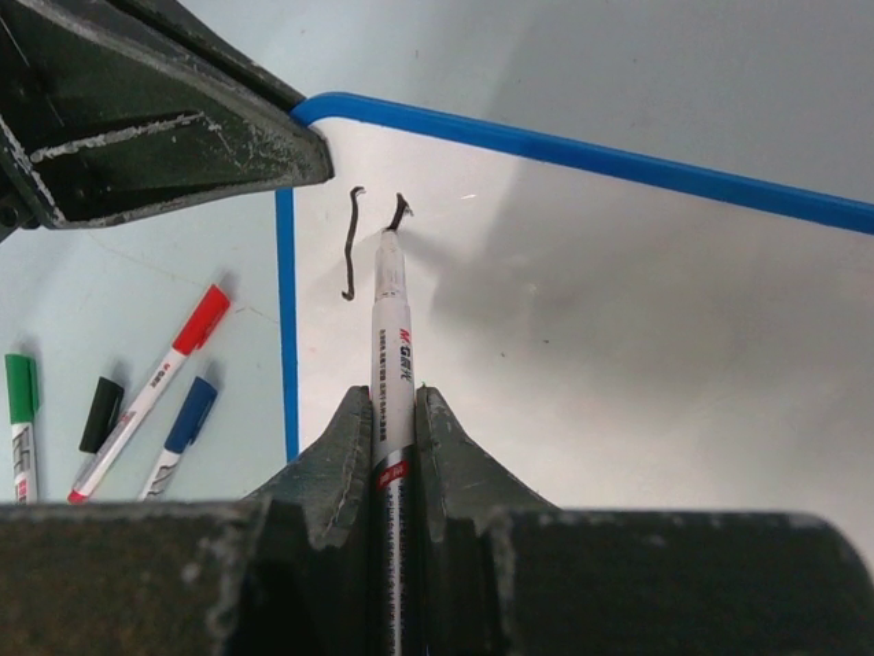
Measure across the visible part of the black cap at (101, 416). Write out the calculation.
True size ~ 4.1 cm
Endpoints: (91, 453), (112, 382)
Size in pixels = sqrt((112 - 91)**2 + (453 - 382)**2) = 74 px
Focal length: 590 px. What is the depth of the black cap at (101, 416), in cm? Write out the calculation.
Distance from the camera = focal length * true size / size in pixels = 590 * 4.1 / 74 = 32.7 cm
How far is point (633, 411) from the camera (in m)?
0.190
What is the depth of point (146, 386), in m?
0.329
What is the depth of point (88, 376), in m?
0.343
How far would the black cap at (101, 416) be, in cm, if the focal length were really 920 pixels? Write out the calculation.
Distance from the camera = focal length * true size / size in pixels = 920 * 4.1 / 74 = 51.0 cm
